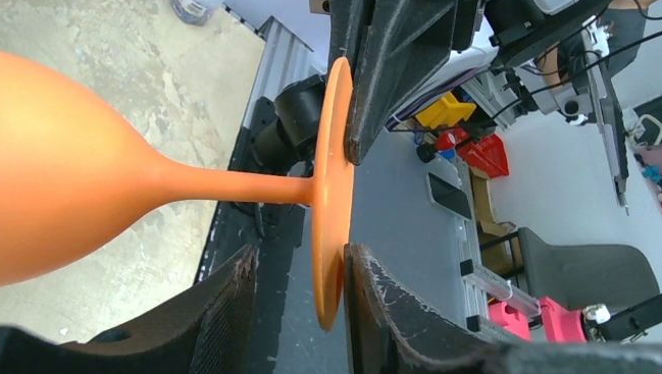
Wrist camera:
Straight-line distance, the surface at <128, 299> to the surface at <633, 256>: 8 feet.
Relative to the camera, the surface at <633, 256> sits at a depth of 7 feet.
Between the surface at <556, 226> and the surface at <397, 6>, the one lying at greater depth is the surface at <556, 226>.
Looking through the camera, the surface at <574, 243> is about 8 feet away.
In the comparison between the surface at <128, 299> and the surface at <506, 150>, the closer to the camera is the surface at <128, 299>.
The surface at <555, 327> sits 3 feet from the camera.
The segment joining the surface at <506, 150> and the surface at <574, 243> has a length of 3 feet.
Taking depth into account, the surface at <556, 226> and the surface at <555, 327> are 6 feet apart.
